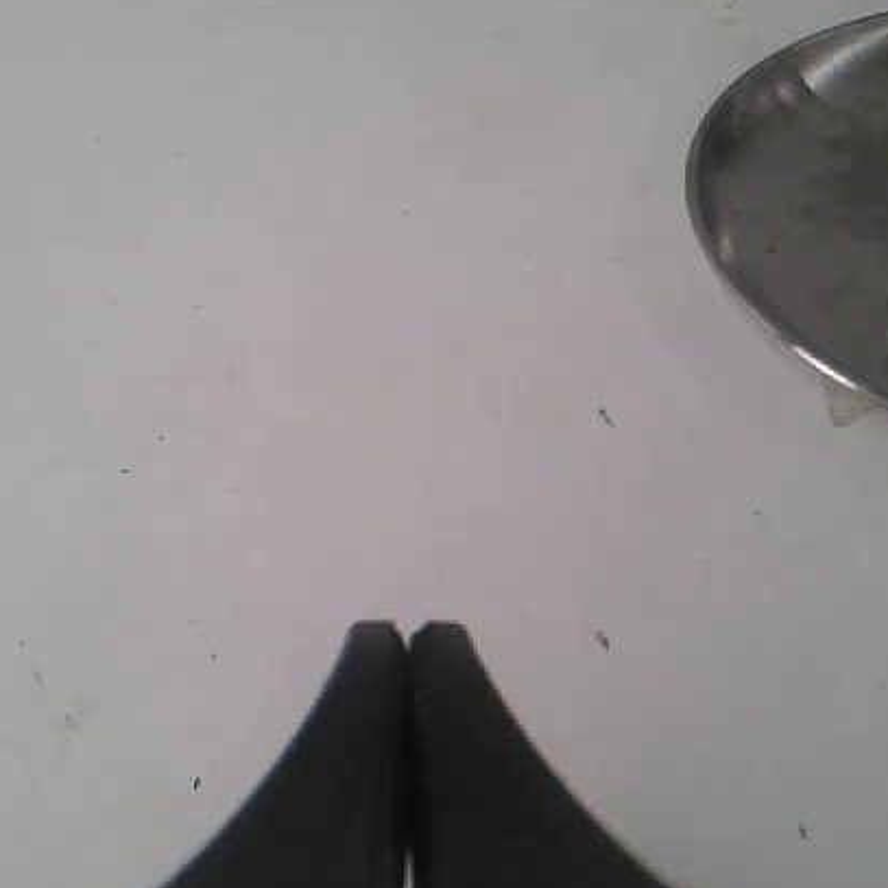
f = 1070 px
fingertip approach distance the plate at (790,182): 27.2 centimetres
gripper lateral delta to the plate at (790,182): right: 13.3 centimetres
Vertical direction from the tool axis to the plate at (790,182) in wrist view: up
